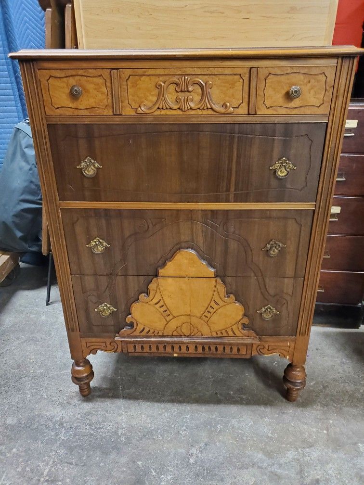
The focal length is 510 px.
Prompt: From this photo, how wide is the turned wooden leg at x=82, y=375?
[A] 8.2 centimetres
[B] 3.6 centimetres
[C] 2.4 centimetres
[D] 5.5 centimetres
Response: [A] 8.2 centimetres

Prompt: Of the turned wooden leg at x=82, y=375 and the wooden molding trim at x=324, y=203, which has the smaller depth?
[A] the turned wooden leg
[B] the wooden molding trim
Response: [B] the wooden molding trim

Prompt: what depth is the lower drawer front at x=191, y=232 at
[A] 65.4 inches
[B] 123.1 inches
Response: [A] 65.4 inches

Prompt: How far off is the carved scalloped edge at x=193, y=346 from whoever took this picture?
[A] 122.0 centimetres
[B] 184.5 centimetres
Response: [B] 184.5 centimetres

